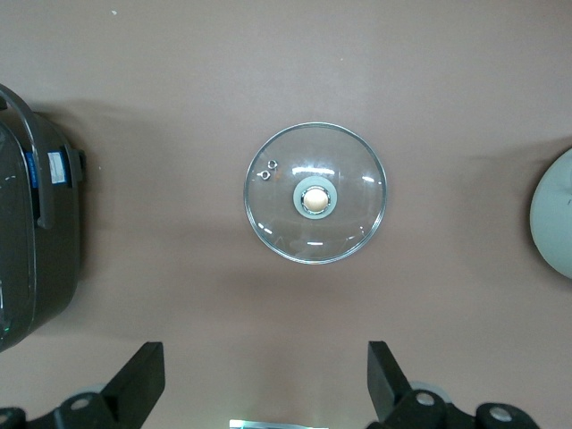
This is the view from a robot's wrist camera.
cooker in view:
yes
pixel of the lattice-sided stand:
not in frame
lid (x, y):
(315, 192)
